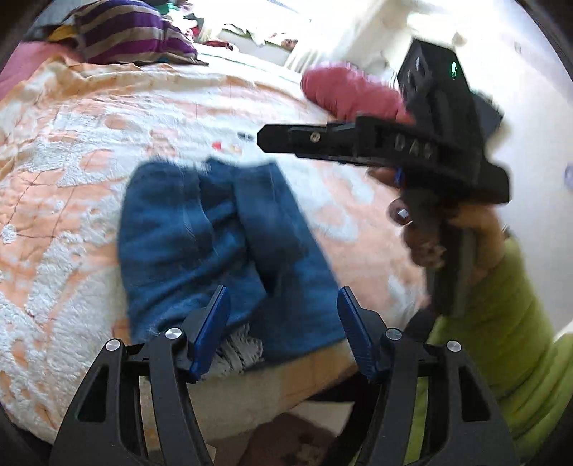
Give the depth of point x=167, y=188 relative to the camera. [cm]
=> 15.8
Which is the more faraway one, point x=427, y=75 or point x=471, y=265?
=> point x=471, y=265
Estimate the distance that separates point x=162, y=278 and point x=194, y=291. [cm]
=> 2.3
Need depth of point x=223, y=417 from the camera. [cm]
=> 11.3
